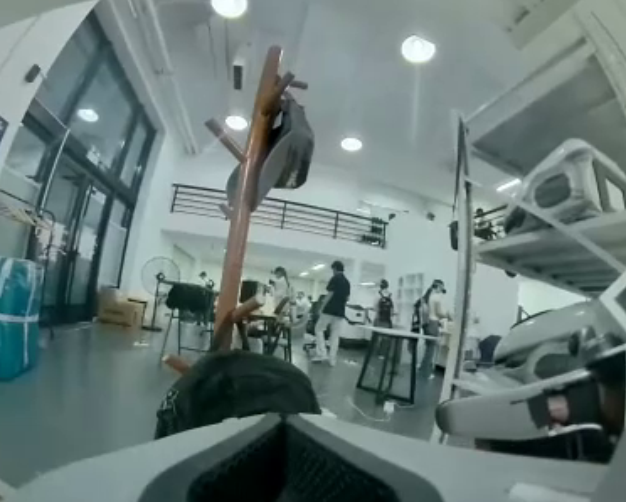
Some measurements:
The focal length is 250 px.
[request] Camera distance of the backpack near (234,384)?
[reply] Measured from the camera, the backpack near (234,384) is 0.31 metres away.
